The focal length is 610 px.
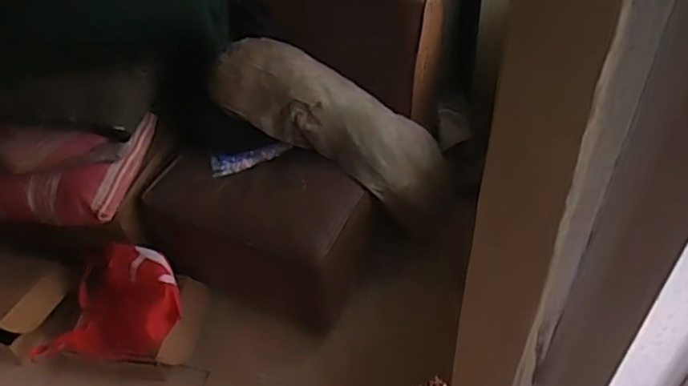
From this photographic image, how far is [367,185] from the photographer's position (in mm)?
1527

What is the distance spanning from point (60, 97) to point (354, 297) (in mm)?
885

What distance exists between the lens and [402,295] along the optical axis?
5.163 ft

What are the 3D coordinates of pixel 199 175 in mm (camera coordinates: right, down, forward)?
(-377, -45, 1596)

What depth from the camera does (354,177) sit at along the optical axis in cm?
153.0

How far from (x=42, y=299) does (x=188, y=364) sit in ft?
1.519

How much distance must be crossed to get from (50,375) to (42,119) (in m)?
0.658

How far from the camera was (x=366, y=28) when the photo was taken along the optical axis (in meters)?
1.644

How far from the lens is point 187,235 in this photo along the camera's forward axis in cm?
158.5

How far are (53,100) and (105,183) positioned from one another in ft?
0.791

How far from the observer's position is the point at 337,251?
151.6 cm

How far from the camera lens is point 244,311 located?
158.5cm

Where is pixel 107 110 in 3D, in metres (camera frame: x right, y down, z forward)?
(-0.603, -0.209, 1.559)

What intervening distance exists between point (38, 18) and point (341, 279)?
94.4cm

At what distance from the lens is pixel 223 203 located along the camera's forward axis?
1556 mm

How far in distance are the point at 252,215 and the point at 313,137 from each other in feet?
0.816

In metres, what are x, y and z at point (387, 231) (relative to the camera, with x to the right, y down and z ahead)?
(0.111, 0.098, 1.549)

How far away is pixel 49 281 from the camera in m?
1.683

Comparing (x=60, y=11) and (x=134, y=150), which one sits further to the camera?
(x=134, y=150)
